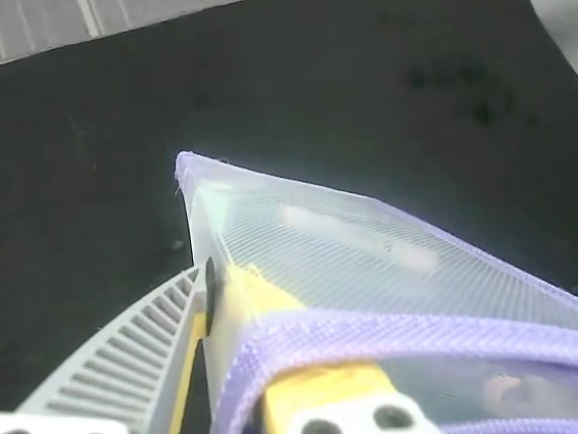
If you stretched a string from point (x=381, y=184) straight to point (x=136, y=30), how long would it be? about 8.7 inches
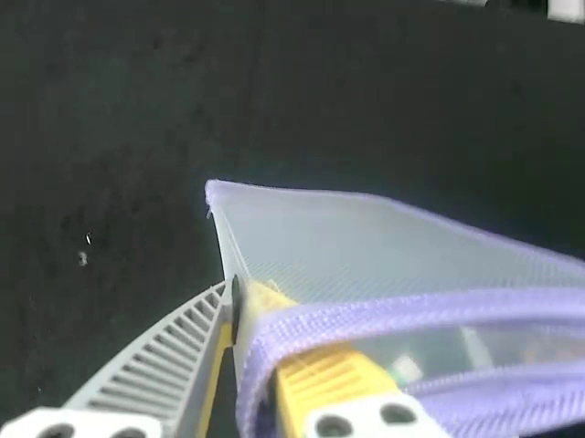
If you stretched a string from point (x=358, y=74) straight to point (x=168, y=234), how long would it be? about 7.5 inches
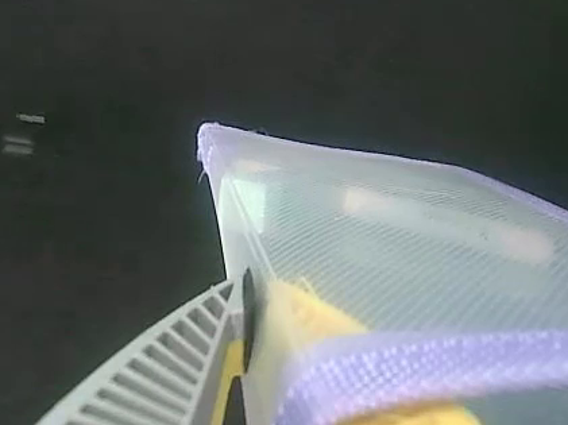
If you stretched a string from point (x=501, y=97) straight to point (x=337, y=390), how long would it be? about 9.9 inches
